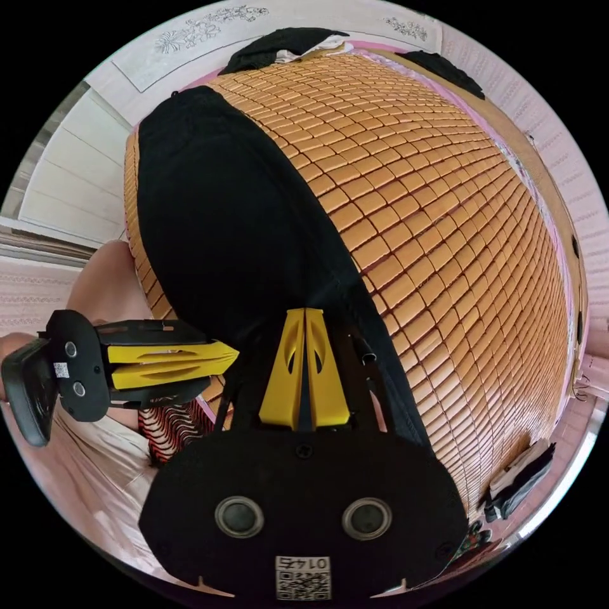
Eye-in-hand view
Prompt: Give me the range from the camera to pixel 387,218. Use inches.
Response: 6.8

Prompt: Which is closer: pixel 252,409, pixel 270,210?
Response: pixel 252,409

Prompt: Distance of pixel 254,167 from the lens (inches)?
Response: 6.4

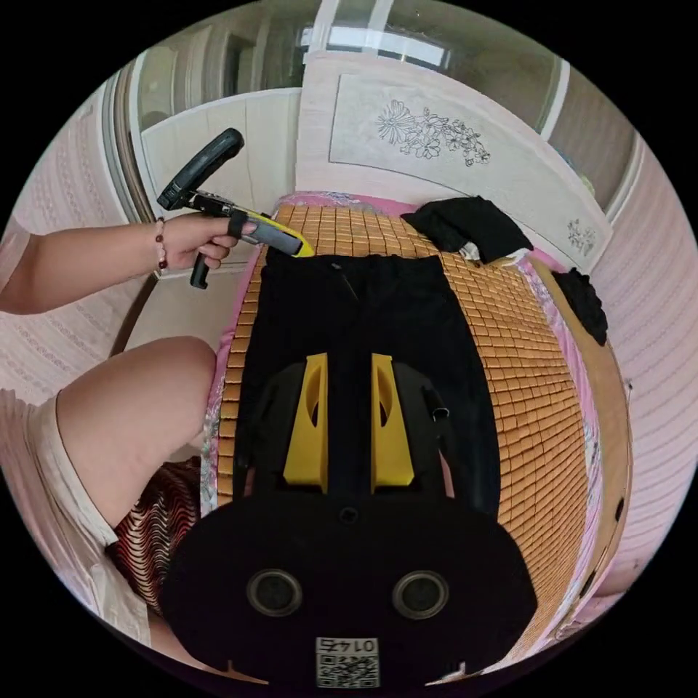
Prompt: Give me the range from the camera to pixel 518,463. Use inches.
Response: 10.5

Prompt: Which is closer: pixel 388,286, pixel 318,322?
Response: pixel 318,322

Prompt: Distance of pixel 491,304 from the lens (inches)?
Response: 17.1

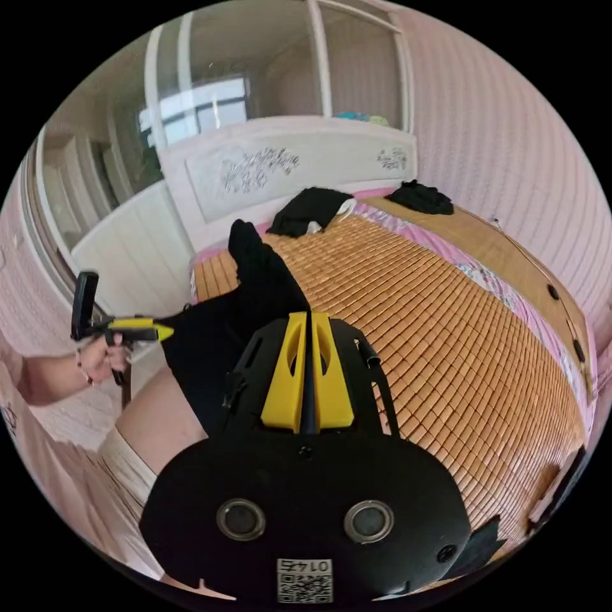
Prompt: Give me the range from the camera to pixel 452,259. Use inches.
Response: 23.8

Prompt: Which is closer: pixel 449,310, pixel 357,199?
Response: pixel 449,310

Prompt: Distance of pixel 428,231 from the lens (inches)?
Response: 29.6

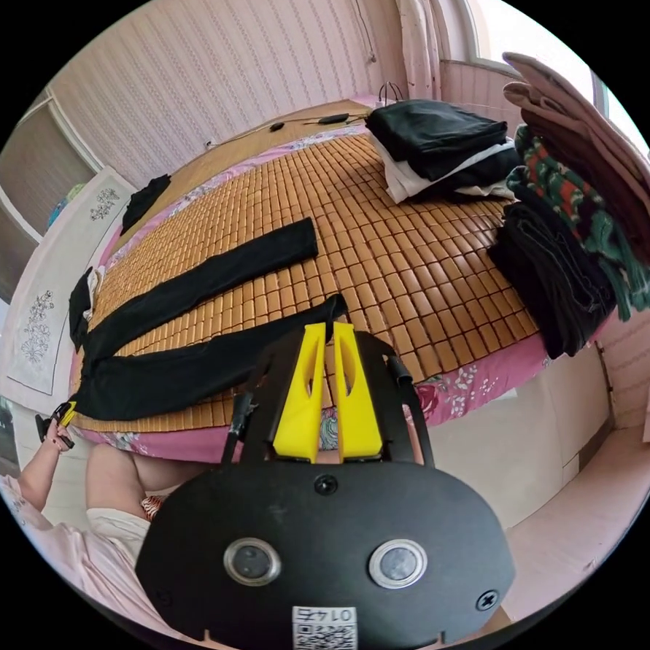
Prompt: Give me the range from the camera to pixel 449,279. Use inches.
Response: 11.0

Prompt: Which is closer: pixel 179,440, pixel 508,370?
Response: pixel 508,370

Prompt: Distance of pixel 214,363 from the lens (inches)?
Response: 12.4

